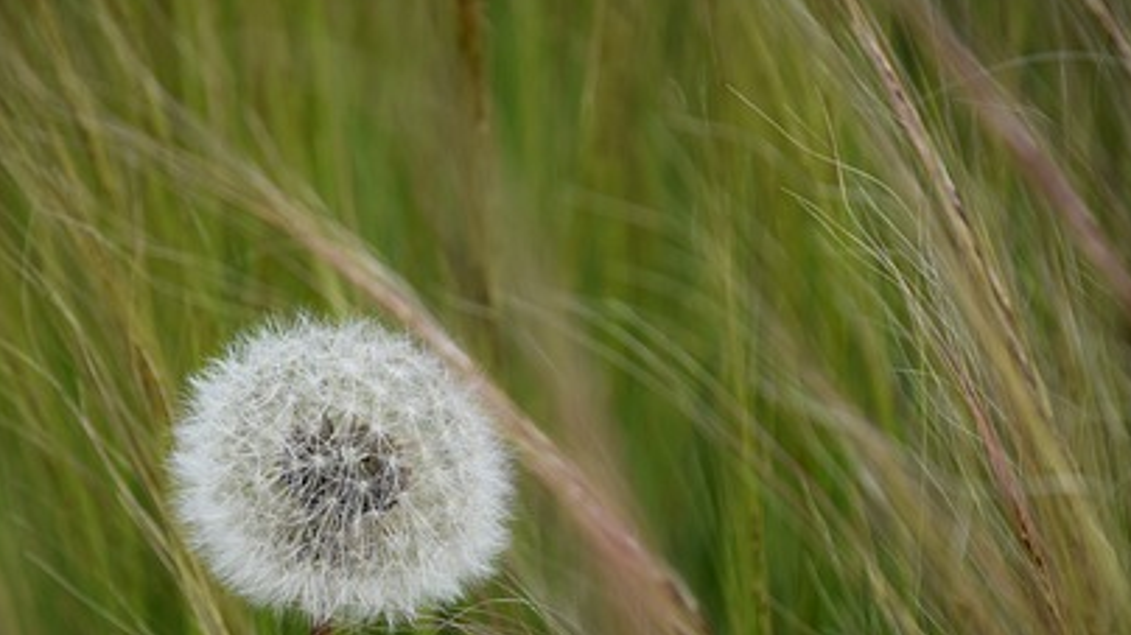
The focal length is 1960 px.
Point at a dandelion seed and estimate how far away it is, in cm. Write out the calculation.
Location: (340, 474)
Endpoints: (186, 415), (505, 538)
Span in pixels = √((505 - 186)² + (538 - 415)²) = 342 px
Real span ≈ 4.4 cm
Distance = focal length × real span / span in pixels = 1960 × 4.4 / 342 = 25.2 cm
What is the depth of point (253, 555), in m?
0.245
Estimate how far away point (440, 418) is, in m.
0.258
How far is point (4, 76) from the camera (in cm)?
30.0
